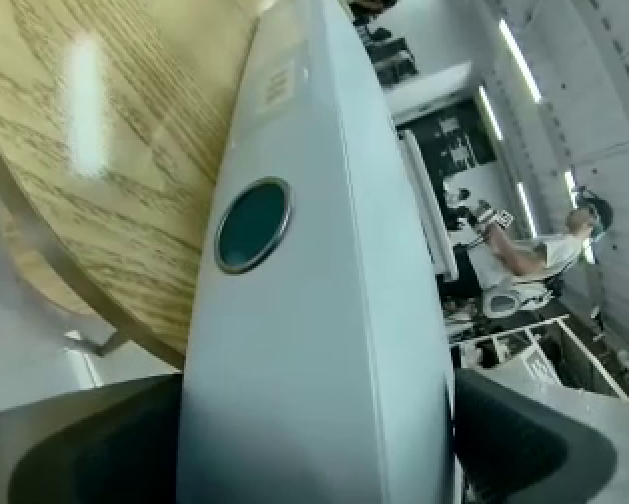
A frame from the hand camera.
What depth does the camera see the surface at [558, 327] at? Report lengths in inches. 120.2 in
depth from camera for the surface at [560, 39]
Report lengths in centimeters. 242.8 cm
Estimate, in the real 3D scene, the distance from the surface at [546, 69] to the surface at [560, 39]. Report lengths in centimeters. 71.5 cm
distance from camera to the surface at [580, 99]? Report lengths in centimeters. 264.5 cm
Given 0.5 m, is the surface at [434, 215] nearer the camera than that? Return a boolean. false
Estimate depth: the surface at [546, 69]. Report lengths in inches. 121.2 in
